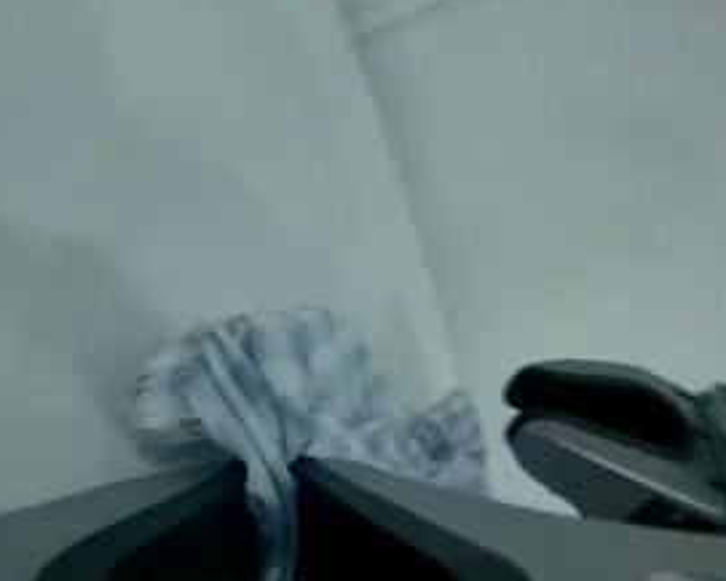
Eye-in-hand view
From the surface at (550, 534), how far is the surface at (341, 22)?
about 48.3 centimetres

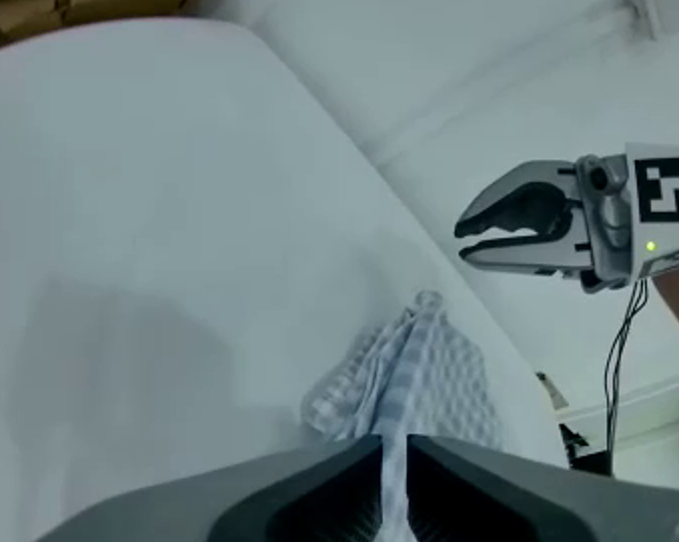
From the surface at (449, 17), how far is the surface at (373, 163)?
about 24.8 centimetres

